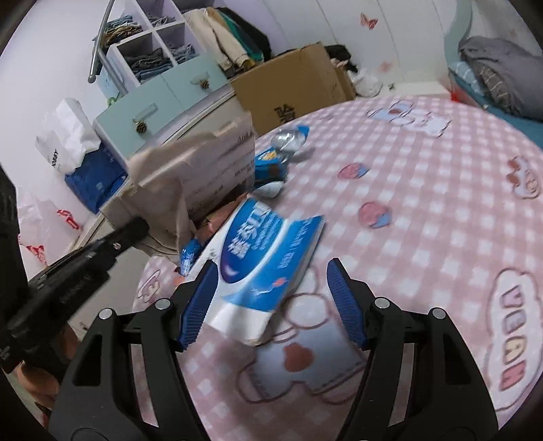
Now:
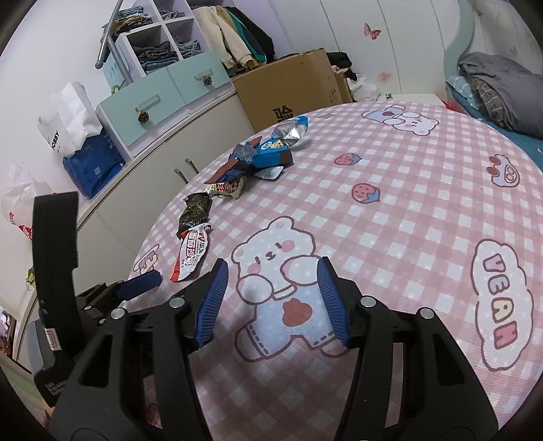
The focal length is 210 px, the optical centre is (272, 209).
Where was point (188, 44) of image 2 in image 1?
[182, 49]
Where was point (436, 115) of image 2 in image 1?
[448, 111]
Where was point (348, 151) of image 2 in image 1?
[353, 160]
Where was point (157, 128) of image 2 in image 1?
[157, 137]
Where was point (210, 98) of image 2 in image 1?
[208, 102]
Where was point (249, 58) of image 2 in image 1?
[246, 57]
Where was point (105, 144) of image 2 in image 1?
[105, 159]
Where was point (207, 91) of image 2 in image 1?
[205, 95]
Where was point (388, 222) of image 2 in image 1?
[401, 252]
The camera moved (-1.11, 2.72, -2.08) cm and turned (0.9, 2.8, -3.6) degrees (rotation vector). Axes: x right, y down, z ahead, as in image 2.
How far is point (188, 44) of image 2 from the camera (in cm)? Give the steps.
Same point in image 1: (182, 49)
Lens distortion: too large to triangulate
Depth by eye ~ 85.7 cm
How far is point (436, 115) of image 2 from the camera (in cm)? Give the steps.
Same point in image 1: (448, 111)
Lens distortion: too large to triangulate
Depth by eye ~ 22.9 cm
